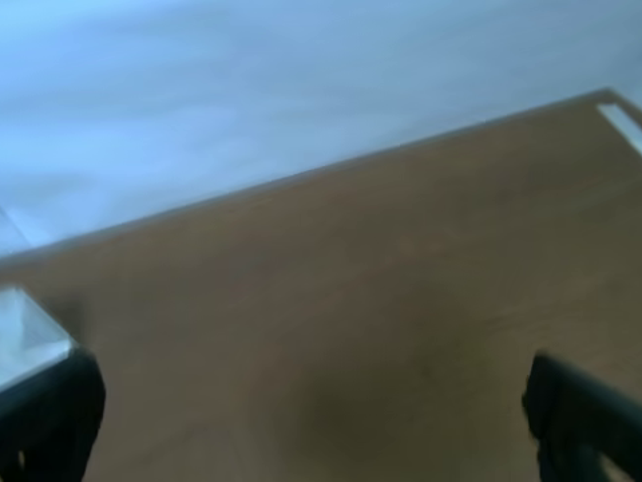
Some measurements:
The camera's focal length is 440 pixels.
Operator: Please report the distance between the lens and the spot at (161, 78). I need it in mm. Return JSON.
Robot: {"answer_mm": 403}
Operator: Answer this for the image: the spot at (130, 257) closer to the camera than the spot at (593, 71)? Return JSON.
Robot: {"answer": true}
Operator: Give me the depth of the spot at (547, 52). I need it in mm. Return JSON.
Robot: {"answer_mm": 535}
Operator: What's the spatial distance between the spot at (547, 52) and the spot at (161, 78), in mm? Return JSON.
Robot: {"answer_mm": 451}
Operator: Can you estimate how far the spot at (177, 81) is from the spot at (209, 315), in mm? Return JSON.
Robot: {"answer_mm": 225}
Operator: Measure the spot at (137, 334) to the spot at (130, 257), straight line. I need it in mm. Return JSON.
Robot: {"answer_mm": 101}
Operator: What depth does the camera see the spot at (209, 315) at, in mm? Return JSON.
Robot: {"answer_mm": 419}
